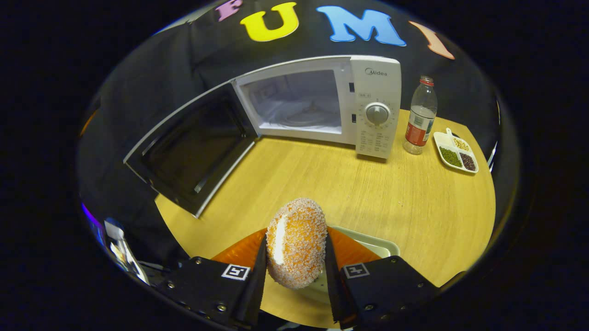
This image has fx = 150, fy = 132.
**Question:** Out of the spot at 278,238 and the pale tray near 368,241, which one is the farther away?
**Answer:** pale tray near 368,241

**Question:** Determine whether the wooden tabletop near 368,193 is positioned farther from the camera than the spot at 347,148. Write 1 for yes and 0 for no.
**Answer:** 0

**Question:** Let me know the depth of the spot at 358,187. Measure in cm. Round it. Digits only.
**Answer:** 27

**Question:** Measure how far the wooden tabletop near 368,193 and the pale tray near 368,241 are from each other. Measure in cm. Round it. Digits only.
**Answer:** 11

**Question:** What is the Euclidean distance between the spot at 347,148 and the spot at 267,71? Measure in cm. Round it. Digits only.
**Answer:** 28

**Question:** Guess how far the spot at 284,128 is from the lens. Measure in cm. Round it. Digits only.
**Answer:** 40

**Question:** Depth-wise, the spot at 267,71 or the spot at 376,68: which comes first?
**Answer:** spot at 376,68

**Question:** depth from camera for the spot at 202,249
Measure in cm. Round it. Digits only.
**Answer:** 23

